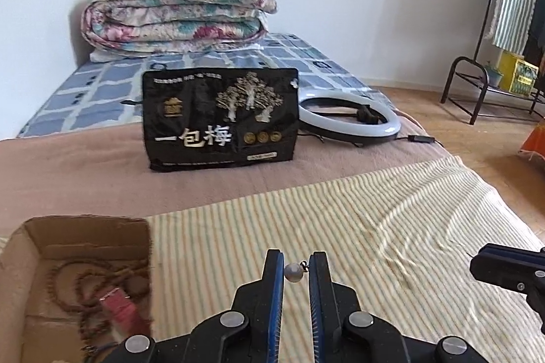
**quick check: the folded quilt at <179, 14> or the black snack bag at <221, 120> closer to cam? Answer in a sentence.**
Of the two, the folded quilt at <179, 14> and the black snack bag at <221, 120>, the one nearest the camera is the black snack bag.

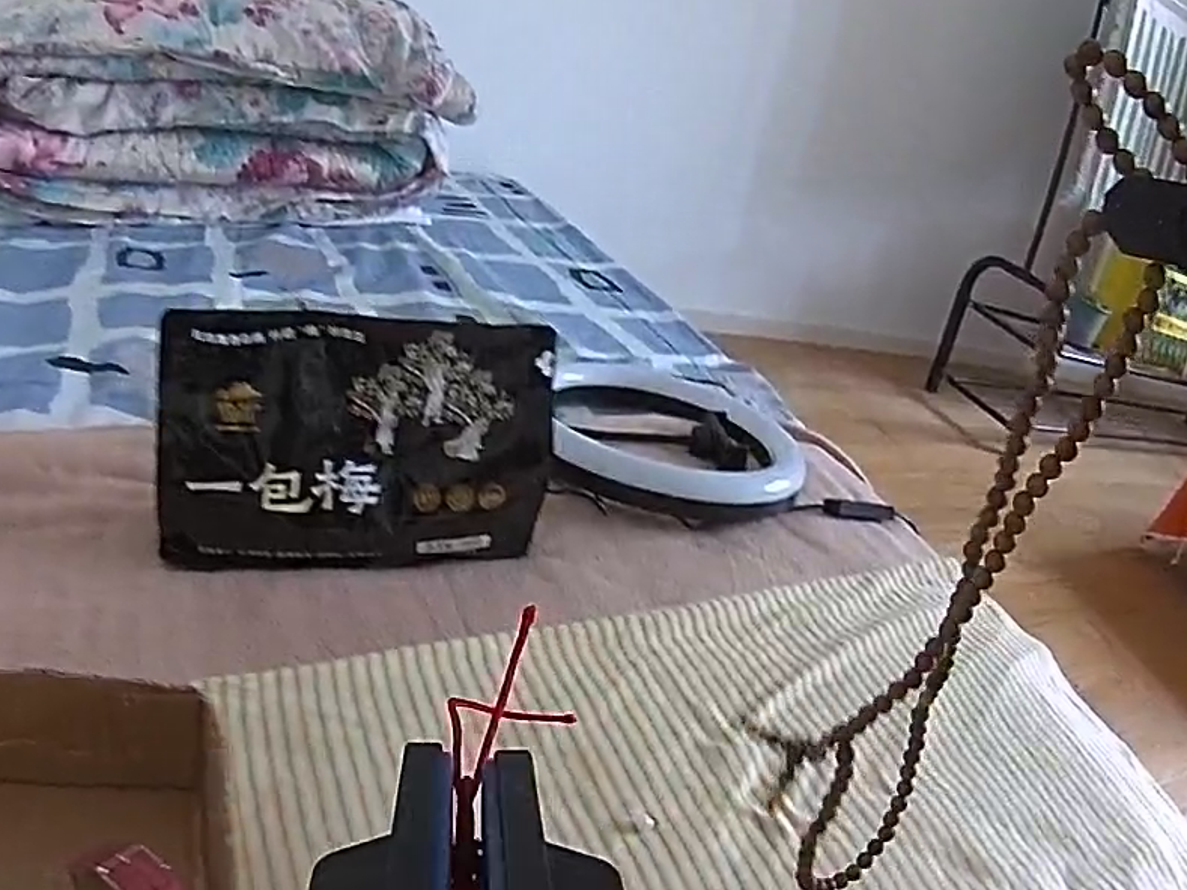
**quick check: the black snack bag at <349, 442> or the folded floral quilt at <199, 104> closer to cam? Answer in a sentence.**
Of the two, the black snack bag at <349, 442> and the folded floral quilt at <199, 104>, the one nearest the camera is the black snack bag.

